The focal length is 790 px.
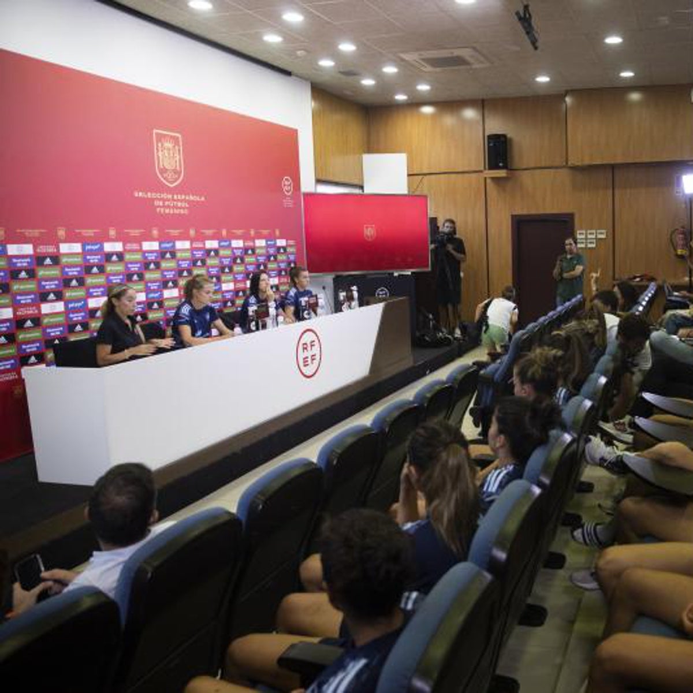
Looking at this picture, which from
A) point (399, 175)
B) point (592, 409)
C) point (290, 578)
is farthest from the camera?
point (399, 175)

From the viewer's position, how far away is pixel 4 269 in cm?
579

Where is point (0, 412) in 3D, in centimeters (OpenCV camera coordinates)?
(-257, 49, 585)

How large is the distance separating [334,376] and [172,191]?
7.98 feet

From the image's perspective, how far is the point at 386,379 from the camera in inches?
316

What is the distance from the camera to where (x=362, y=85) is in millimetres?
11008

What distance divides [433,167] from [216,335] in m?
7.53

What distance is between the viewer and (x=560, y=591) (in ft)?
11.2

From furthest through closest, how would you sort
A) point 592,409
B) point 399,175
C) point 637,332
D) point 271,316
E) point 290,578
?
point 399,175
point 271,316
point 637,332
point 592,409
point 290,578

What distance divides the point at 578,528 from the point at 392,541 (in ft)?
7.35

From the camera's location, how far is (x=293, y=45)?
8562mm

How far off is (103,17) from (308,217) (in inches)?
159

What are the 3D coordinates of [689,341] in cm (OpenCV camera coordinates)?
(264, -4, 605)

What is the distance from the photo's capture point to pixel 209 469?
200 inches

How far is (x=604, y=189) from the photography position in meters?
12.6

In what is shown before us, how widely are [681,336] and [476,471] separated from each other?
4625 millimetres

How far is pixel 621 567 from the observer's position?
2584mm

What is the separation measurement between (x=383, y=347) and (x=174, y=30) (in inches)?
150

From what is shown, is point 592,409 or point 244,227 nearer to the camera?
point 592,409

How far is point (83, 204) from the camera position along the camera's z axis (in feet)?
21.5

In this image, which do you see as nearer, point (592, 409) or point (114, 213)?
point (592, 409)

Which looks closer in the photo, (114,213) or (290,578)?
(290,578)

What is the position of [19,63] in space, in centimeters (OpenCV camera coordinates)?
(-247, -213, 595)
